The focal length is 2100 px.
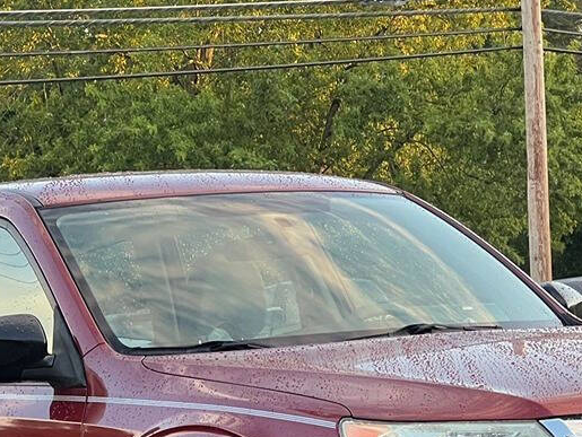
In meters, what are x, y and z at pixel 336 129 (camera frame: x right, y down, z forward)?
(0.94, -1.84, 43.54)

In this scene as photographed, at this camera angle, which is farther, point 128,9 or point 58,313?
point 128,9

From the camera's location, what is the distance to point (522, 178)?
44.2 meters

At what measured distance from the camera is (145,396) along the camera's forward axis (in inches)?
221

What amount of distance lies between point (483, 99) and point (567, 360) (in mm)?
38448

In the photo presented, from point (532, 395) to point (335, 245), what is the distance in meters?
1.49

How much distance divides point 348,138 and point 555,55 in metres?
5.19

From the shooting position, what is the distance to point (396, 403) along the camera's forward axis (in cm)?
509

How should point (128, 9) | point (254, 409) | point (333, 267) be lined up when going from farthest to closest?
1. point (128, 9)
2. point (333, 267)
3. point (254, 409)

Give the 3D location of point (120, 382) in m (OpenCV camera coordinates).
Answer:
(-0.47, 0.45, 5.72)

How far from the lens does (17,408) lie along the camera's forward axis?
598 centimetres

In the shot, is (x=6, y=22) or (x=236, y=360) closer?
(x=236, y=360)

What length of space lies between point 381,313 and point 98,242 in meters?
0.87

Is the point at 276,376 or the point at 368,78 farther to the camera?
the point at 368,78

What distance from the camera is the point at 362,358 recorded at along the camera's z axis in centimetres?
552

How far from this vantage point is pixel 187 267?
20.3 ft

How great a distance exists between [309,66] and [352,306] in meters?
37.3

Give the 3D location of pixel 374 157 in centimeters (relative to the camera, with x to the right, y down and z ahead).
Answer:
(175, -128, 4406)

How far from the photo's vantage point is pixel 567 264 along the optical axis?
63.2 meters

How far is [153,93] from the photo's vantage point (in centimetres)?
4315

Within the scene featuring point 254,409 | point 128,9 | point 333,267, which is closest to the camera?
point 254,409

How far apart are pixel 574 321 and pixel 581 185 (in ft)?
129

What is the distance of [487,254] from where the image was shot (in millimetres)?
6970
